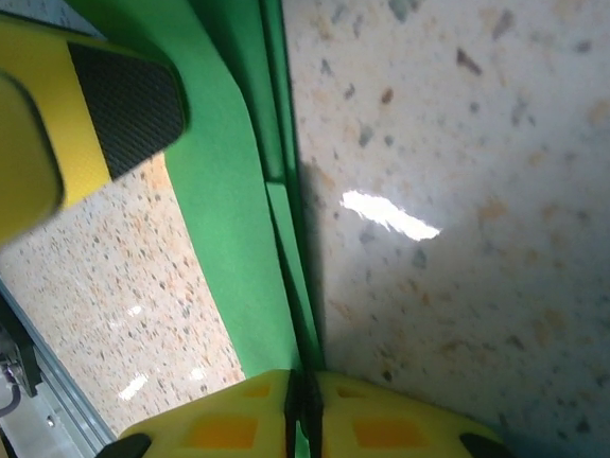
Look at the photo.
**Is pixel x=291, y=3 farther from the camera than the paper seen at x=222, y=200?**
no

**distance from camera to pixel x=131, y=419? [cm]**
20 centimetres

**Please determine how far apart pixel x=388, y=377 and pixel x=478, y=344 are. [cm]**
2 centimetres

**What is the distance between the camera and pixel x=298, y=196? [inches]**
3 inches

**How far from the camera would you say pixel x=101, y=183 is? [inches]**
3 inches

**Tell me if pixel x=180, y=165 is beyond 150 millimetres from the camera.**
no

